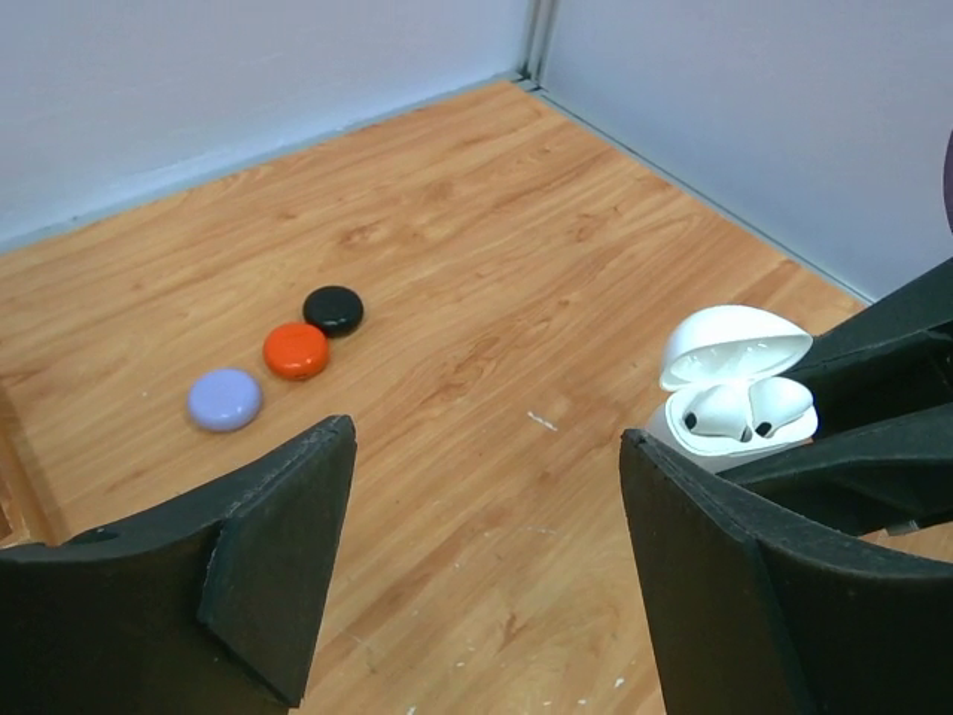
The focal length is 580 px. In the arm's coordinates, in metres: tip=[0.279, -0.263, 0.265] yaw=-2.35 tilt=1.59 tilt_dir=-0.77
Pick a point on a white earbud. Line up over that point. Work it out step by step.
White earbud: at (782, 401)
Going straight down, the gripper lands at: (432, 675)
Gap right in the picture ≈ 0.080 m
Gap up in the picture ≈ 0.013 m
Picture right, in the arm's axes = (cos(yaw), sin(yaw)) = (cos(-2.35), sin(-2.35)) = (-0.703, -0.711)
Picture up, in the arm's axes = (-sin(yaw), cos(yaw)) = (0.711, -0.703)
Move = gap right · picture right + gap up · picture up = 0.080 · (-0.703, -0.711) + 0.013 · (0.711, -0.703) = (-0.047, -0.066) m
New position = tip + move = (0.279, -0.263) + (-0.047, -0.066) = (0.232, -0.329) m
Length of the move = √((-0.047)² + (-0.066)²) = 0.081 m
Lined up before moving (within 0.02 m)? 0.081 ≥ 0.02, so no
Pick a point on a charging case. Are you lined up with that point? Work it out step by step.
Charging case: at (736, 346)
Going straight down, the gripper lands at: (432, 675)
Gap right in the picture ≈ 0.065 m
Gap up in the picture ≈ 0.022 m
Picture right, in the arm's axes = (cos(yaw), sin(yaw)) = (cos(-2.35), sin(-2.35)) = (-0.703, -0.711)
Picture up, in the arm's axes = (-sin(yaw), cos(yaw)) = (0.711, -0.703)
Move = gap right · picture right + gap up · picture up = 0.065 · (-0.703, -0.711) + 0.022 · (0.711, -0.703) = (-0.030, -0.062) m
New position = tip + move = (0.279, -0.263) + (-0.030, -0.062) = (0.249, -0.325) m
Length of the move = √((-0.030)² + (-0.062)²) = 0.069 m
Lined up (within 0.02 m)? 0.069 ≥ 0.02, so no
